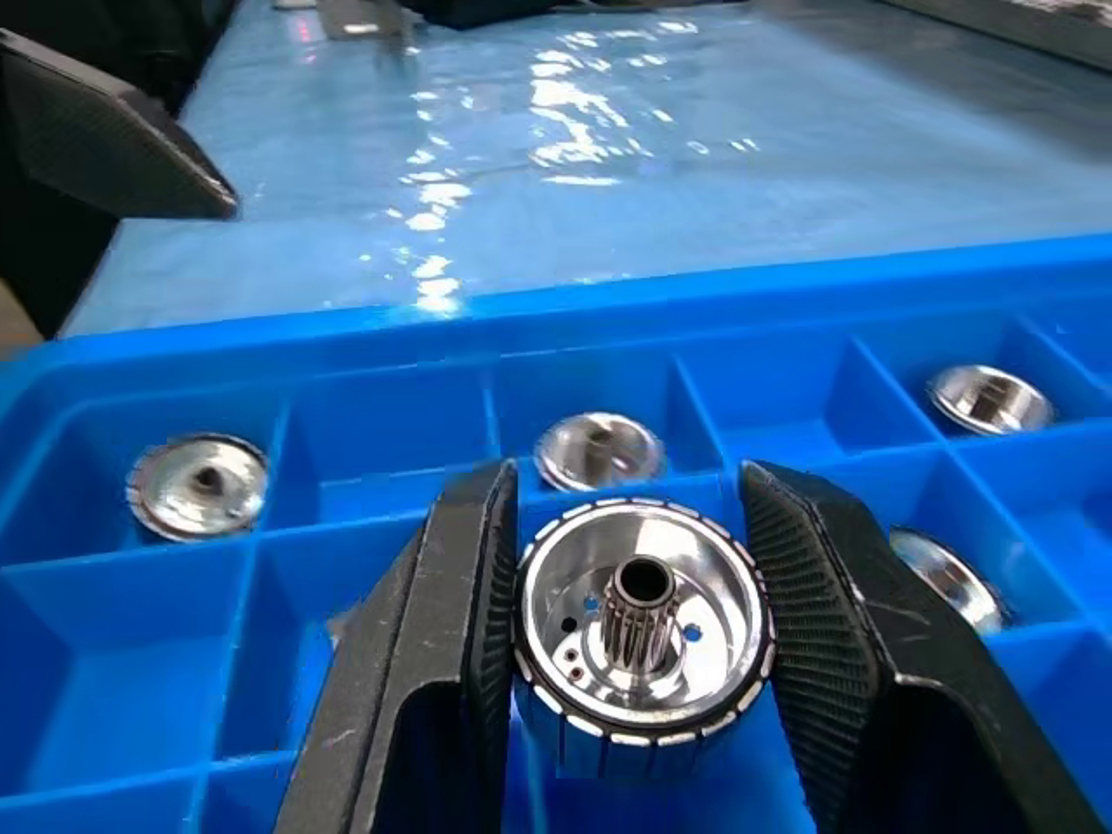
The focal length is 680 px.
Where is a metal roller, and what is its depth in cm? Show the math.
Pixel: (640, 640)
Edges: (645, 499), (645, 777)
Apparent size = 777 - 499 = 278 px
Real size ≈ 3.4 cm
Distance = focal length · real size / apparent size = 680 · 3.4 / 278 = 8.3 cm
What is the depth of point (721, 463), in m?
0.146
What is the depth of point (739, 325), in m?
0.179
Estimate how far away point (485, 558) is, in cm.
7.6
